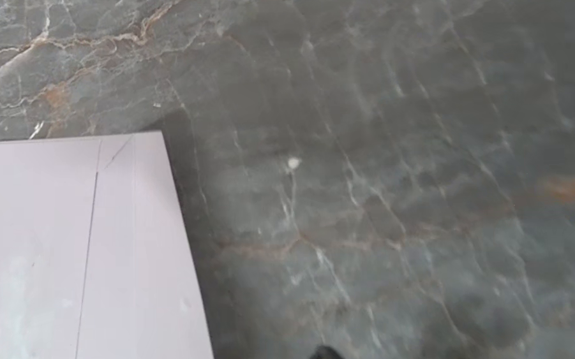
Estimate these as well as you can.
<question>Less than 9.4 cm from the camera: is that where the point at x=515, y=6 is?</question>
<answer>No</answer>
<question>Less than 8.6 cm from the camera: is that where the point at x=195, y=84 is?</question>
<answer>No</answer>
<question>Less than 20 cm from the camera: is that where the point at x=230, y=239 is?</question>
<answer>Yes</answer>
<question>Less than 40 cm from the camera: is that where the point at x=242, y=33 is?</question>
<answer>Yes</answer>
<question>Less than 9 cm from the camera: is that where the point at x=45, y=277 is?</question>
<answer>No</answer>
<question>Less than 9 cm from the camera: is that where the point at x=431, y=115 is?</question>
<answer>No</answer>
